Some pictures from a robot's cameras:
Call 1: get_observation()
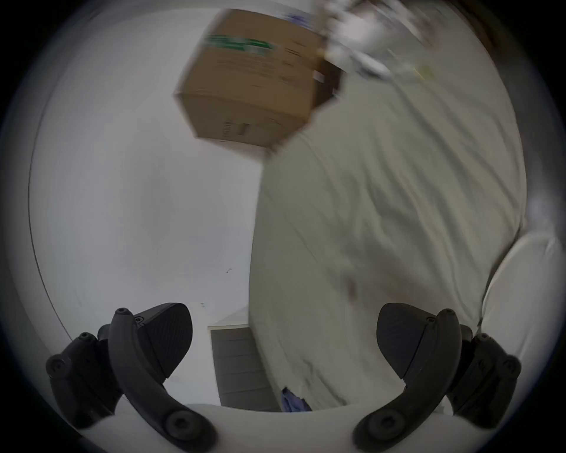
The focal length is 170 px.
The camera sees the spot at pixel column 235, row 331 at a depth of 125.3 centimetres.
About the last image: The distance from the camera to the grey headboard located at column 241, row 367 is 90.2 centimetres.
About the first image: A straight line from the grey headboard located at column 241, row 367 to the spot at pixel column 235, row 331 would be 38.3 centimetres long.
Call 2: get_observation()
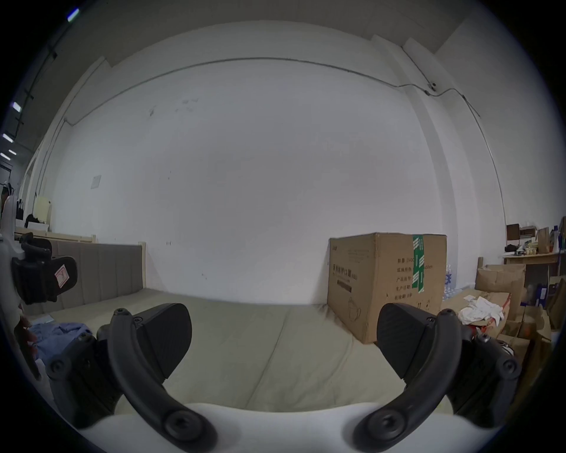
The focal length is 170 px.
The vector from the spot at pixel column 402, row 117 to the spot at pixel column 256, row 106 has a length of 173.9 centimetres.
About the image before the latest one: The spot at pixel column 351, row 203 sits 28.7 centimetres from the camera.
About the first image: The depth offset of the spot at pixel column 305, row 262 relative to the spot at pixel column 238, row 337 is -73.1 centimetres.
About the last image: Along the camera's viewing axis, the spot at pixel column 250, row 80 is 135.1 centimetres out.
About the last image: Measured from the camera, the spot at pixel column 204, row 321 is 72.9 centimetres away.
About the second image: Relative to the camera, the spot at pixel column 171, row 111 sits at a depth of 125.5 centimetres.
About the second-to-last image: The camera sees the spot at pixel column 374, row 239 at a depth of 25.0 centimetres.
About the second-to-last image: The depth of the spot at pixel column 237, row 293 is 127.5 centimetres.
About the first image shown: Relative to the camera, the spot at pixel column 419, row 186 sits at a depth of 16.9 centimetres.
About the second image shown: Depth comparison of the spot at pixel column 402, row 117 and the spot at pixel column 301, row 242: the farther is the spot at pixel column 402, row 117.
